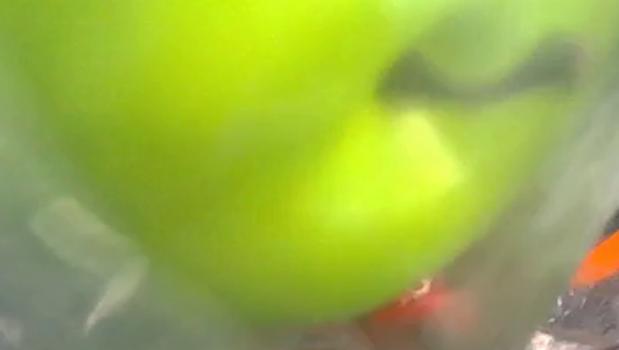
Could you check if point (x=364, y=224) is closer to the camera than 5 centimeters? no
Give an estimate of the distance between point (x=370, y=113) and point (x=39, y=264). Estimated: 11.4 centimeters.
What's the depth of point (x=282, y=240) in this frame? Approximately 7.8 centimeters.
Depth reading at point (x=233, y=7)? It's 7.2 centimeters away.
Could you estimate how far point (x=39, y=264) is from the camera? Somewhere near 16.8 centimeters.
